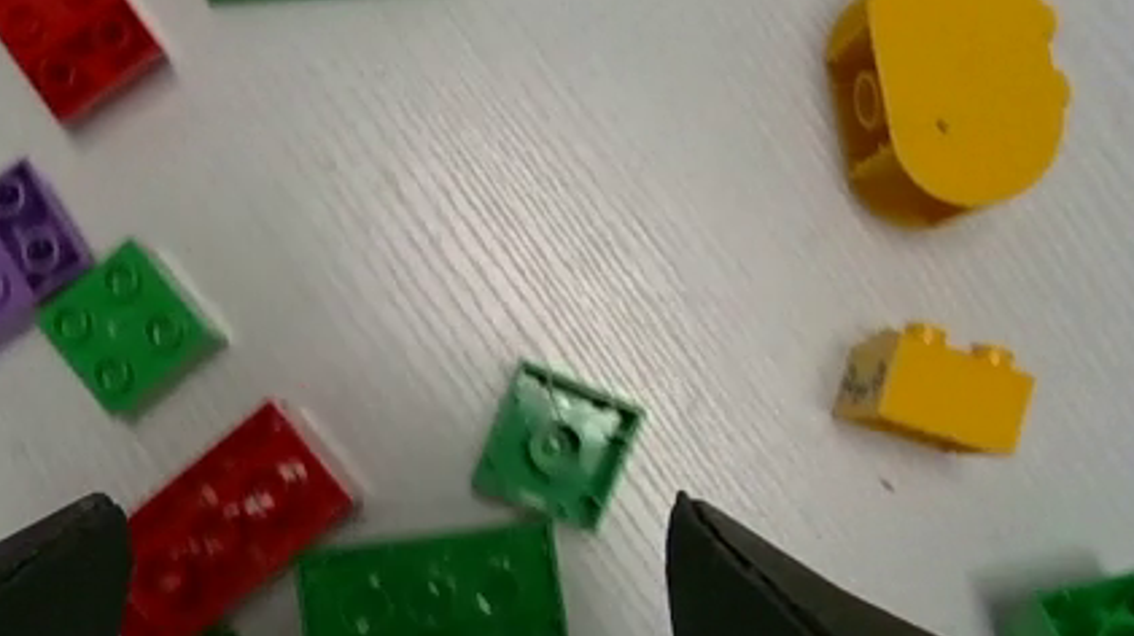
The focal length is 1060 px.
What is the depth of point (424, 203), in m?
0.271
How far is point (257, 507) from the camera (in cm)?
24.9
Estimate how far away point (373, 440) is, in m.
0.270
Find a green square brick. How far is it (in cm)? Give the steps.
Pixel: (125, 322)
Endpoints: (86, 276), (171, 384)
Span in the image = √((171 - 86)² + (384 - 276)²) = 137 px
Physical span ≈ 3.3 cm
Distance from the camera = focal length · physical span / span in the image = 1060 · 3.3 / 137 = 25.5 cm
